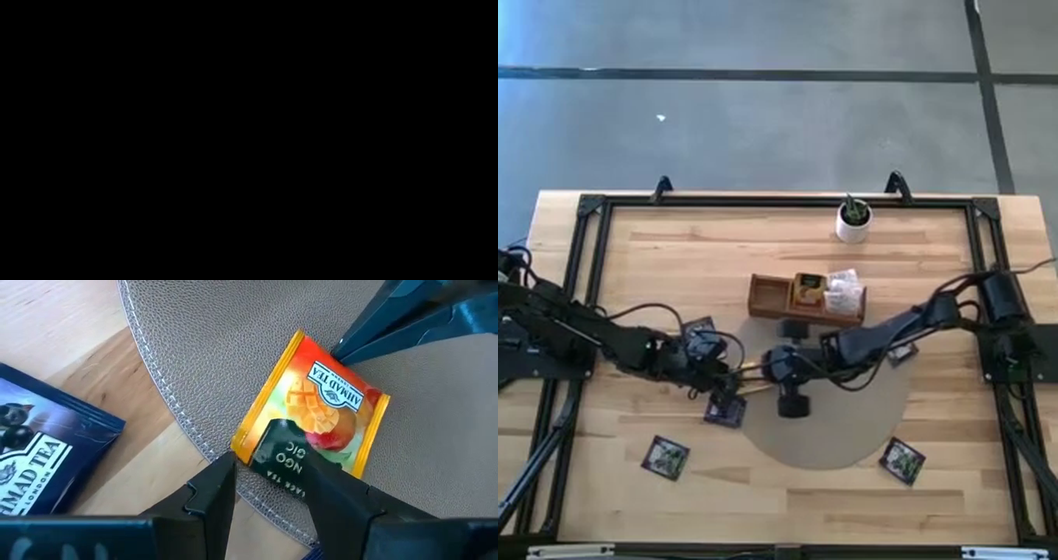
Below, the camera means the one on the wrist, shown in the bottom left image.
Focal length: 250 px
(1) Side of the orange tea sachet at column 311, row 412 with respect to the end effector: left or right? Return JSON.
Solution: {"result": "right"}
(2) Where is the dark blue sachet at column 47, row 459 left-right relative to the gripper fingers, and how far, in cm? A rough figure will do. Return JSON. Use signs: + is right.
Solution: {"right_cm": -8}
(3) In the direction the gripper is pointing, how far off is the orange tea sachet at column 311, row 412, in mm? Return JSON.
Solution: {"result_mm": 23}
